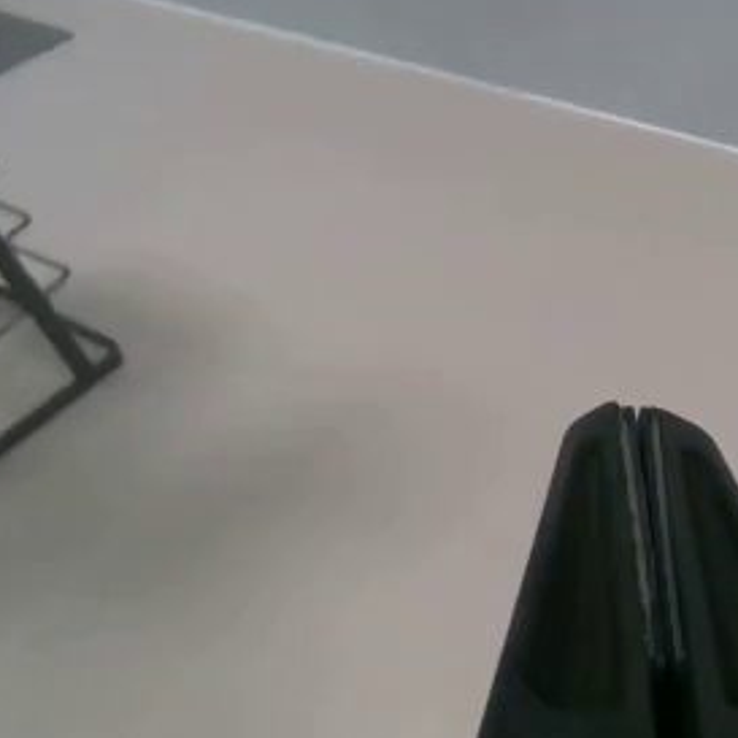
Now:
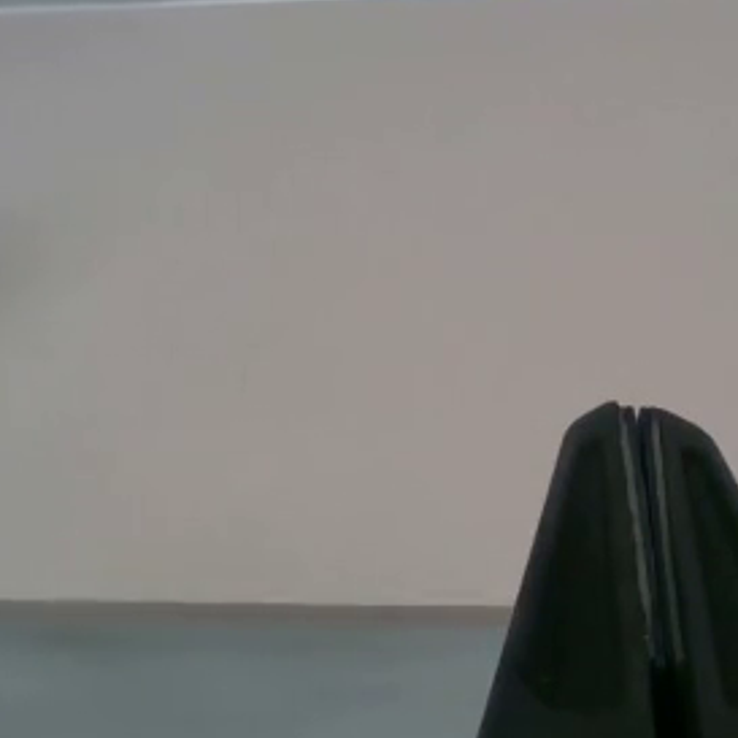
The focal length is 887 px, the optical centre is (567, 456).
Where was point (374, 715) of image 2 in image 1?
out of view
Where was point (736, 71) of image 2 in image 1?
out of view
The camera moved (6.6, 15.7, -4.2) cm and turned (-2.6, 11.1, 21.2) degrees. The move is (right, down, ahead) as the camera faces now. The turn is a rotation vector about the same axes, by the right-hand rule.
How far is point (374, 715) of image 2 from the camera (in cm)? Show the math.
Match in image 1: out of view, so can't triangulate
Depth ≈ 45.4 cm
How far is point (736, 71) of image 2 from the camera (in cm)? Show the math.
Match in image 1: out of view, so can't triangulate
Depth ≈ 60.9 cm
